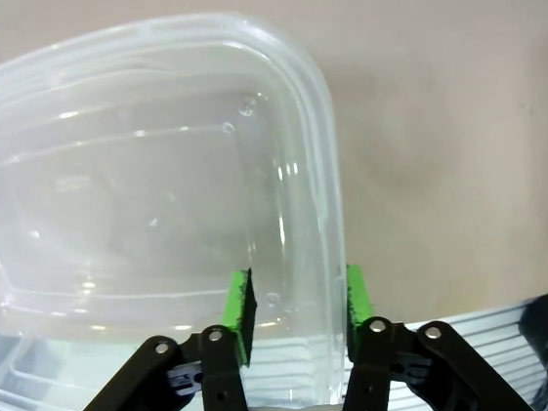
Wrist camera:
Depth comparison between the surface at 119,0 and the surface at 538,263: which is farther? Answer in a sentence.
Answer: For the surface at 119,0 versus the surface at 538,263, the deeper object is the surface at 538,263.
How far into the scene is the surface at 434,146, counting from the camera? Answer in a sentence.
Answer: Looking through the camera, the surface at 434,146 is about 190mm away.
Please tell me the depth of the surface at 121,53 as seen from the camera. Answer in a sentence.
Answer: The z-distance from the camera to the surface at 121,53 is 179mm.
